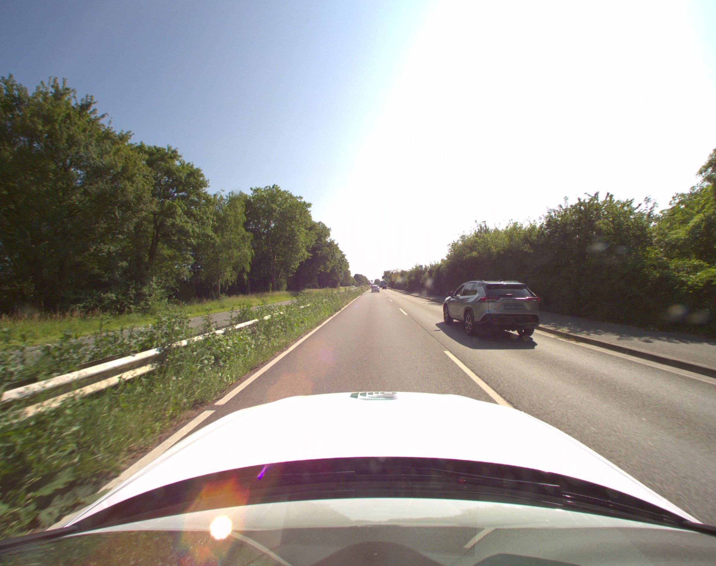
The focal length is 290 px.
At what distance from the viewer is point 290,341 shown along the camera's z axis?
291 inches

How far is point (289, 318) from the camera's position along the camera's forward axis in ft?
27.9

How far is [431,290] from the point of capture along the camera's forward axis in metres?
41.0

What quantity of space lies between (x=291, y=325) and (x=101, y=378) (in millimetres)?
5019

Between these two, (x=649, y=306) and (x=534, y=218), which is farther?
(x=534, y=218)

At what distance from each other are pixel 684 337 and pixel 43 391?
38.4ft

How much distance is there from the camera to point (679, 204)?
11292 mm

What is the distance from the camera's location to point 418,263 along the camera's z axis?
55.0 meters

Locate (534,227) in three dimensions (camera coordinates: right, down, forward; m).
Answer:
(8.96, -2.74, 14.07)

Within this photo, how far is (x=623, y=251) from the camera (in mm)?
10449

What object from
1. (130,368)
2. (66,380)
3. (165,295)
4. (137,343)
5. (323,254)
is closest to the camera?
(66,380)

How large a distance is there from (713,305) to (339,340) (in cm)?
955

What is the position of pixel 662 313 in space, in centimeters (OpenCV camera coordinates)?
(889, 88, 795)

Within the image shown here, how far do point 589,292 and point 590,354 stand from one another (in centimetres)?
600

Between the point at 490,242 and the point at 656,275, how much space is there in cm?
1065

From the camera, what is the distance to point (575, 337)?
7925mm

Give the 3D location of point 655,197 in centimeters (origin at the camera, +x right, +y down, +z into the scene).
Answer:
(1055, -300, 966)

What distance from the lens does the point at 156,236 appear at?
22.3 metres

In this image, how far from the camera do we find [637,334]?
7.42 metres

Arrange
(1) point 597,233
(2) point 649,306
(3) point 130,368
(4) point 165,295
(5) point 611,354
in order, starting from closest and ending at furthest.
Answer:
(3) point 130,368, (5) point 611,354, (2) point 649,306, (1) point 597,233, (4) point 165,295

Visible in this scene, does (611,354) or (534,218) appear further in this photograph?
(534,218)

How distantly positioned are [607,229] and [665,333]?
5165 millimetres

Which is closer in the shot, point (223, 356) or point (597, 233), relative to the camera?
point (223, 356)
